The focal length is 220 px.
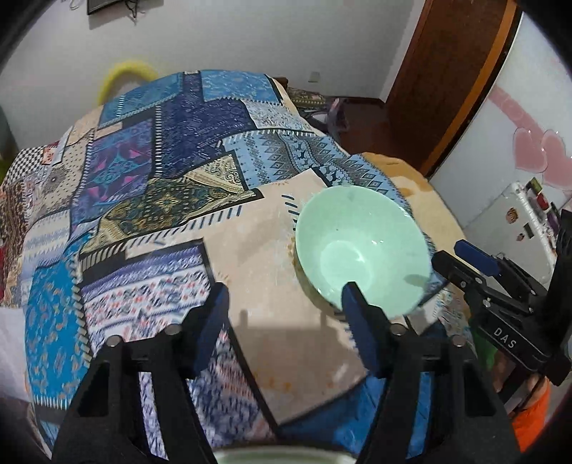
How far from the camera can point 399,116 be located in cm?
162.7

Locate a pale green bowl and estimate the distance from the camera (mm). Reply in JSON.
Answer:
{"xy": [361, 250], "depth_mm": 243}

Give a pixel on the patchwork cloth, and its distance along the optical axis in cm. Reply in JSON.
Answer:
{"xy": [150, 171], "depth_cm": 35.3}

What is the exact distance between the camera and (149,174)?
0.339m

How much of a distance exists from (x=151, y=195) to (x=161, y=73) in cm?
112.8

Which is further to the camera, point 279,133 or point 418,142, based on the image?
point 418,142

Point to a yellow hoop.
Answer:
[125,71]

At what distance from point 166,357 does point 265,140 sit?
35.2 cm

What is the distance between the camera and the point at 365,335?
7.8cm

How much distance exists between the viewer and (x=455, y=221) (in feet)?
0.853

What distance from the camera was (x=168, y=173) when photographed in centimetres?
34.7

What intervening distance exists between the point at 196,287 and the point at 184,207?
0.136 metres

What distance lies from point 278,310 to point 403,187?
0.734 feet

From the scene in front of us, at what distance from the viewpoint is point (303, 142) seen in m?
0.358

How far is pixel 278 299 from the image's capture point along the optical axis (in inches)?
7.81

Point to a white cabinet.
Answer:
[518, 214]

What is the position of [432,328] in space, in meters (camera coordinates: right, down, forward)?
(0.166, 0.112, 0.192)

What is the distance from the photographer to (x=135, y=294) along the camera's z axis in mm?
168

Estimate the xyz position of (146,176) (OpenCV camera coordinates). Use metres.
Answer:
(-0.258, -0.099, 0.335)

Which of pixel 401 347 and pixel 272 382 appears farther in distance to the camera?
pixel 272 382

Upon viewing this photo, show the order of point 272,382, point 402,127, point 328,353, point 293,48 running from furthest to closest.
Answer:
point 402,127
point 293,48
point 328,353
point 272,382
